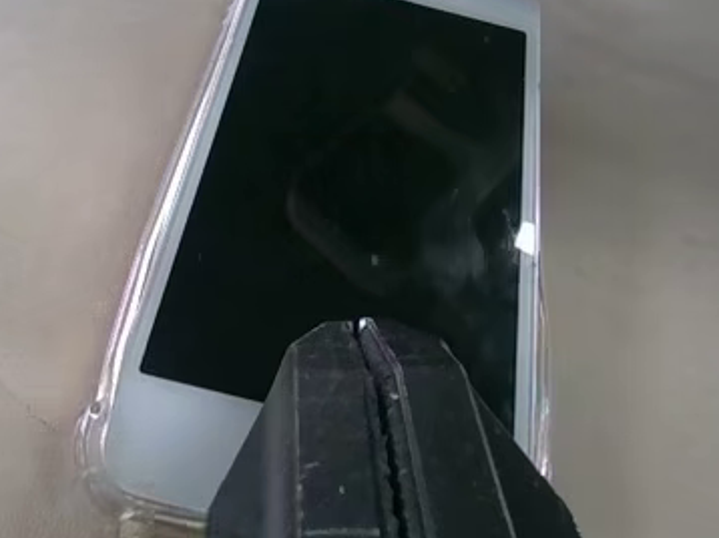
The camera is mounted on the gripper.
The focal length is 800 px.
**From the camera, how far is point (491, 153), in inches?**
5.5 in

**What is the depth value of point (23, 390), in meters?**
0.100 m

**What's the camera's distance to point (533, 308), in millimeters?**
123 mm

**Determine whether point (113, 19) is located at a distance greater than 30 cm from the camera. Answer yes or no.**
no

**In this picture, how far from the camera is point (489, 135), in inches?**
5.6 in

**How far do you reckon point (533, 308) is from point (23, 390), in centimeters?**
7.5 cm

